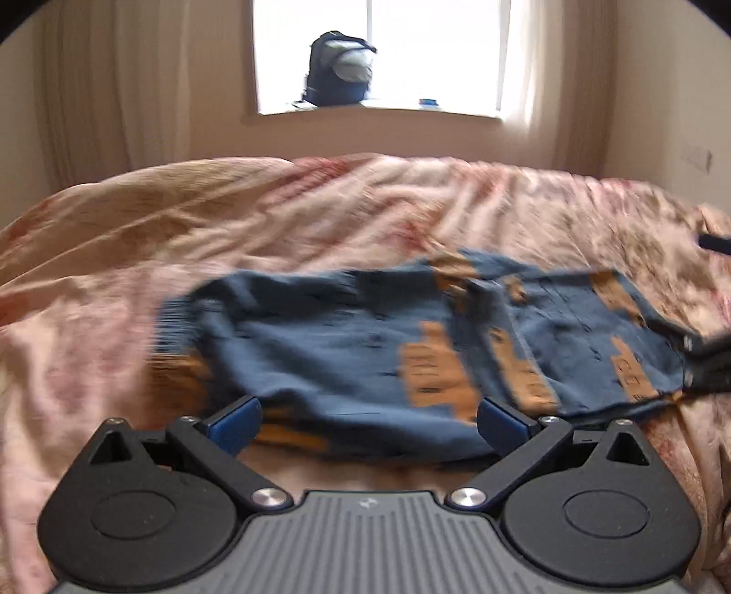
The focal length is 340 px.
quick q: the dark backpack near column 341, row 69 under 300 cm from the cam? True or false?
true
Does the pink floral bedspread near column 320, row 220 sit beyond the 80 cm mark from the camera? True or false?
false
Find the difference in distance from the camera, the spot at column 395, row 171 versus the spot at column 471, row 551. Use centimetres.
Compared with the spot at column 471, row 551, the spot at column 395, row 171 is farther from the lens by 43.7 cm.
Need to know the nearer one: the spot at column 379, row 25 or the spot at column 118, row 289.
Out of the spot at column 379, row 25 and the spot at column 118, row 289, closest to the camera is the spot at column 118, row 289.
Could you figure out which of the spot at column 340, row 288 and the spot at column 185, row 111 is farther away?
Checking the spot at column 340, row 288 against the spot at column 185, row 111, the farther from the camera turns out to be the spot at column 185, row 111.
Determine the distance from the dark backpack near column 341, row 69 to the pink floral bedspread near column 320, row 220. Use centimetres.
The direct distance between the dark backpack near column 341, row 69 and the pink floral bedspread near column 320, row 220 works out to 148.0 cm.
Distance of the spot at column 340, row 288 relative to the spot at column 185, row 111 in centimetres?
From the spot at column 185, row 111 to the spot at column 340, row 288 it is 168.5 cm.
